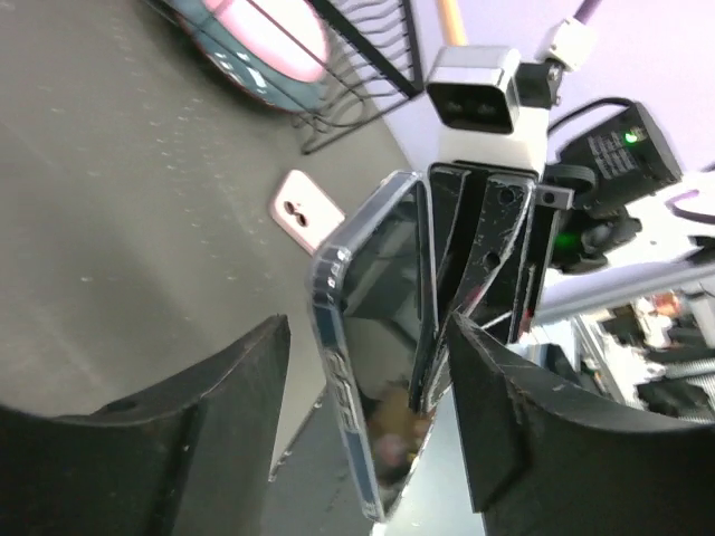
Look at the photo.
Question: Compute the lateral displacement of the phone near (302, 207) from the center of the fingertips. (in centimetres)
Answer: Left: 6.7 cm

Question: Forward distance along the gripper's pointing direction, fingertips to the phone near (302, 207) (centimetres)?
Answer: About 25.8 cm

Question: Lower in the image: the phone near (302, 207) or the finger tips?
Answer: The finger tips

